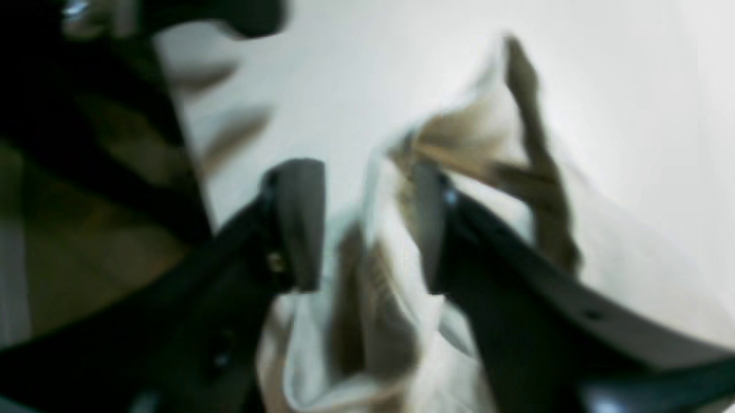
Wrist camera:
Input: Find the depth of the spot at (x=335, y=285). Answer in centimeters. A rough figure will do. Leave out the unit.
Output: 21
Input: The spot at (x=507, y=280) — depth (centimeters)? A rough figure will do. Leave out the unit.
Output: 7
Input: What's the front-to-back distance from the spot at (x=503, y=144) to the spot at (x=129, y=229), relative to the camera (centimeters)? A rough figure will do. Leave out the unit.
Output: 93
